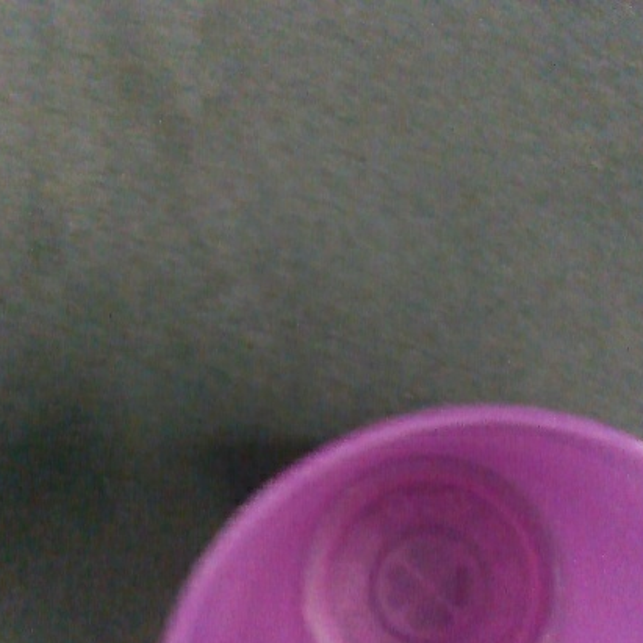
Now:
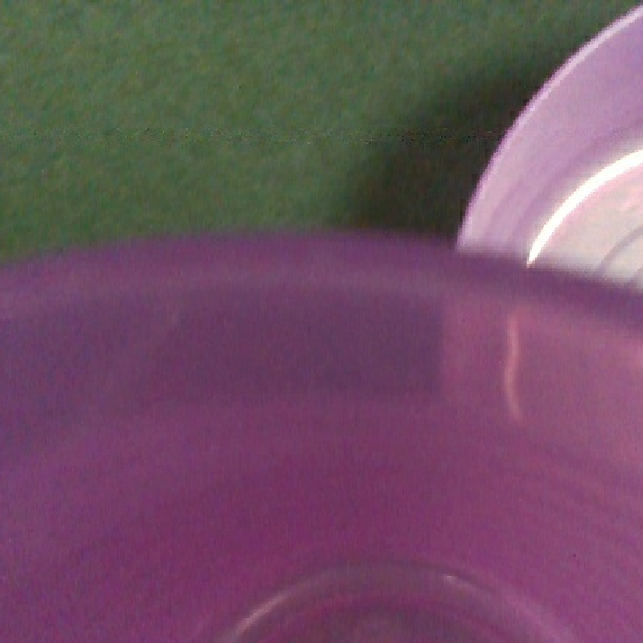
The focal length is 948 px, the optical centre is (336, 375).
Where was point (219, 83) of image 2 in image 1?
out of view
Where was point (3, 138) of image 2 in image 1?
out of view
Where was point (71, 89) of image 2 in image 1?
out of view
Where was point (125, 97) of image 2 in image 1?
out of view
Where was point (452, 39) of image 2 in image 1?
out of view
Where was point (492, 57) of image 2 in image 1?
out of view
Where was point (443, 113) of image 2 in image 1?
out of view
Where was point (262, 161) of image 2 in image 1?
out of view
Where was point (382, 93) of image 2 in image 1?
out of view
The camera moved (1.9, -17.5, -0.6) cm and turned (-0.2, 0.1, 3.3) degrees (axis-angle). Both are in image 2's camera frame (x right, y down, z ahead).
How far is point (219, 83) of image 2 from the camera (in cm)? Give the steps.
Same point in image 1: out of view, so can't triangulate
Estimated depth ≈ 19.5 cm
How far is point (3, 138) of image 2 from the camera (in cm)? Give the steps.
Same point in image 1: out of view, so can't triangulate
Estimated depth ≈ 19.5 cm
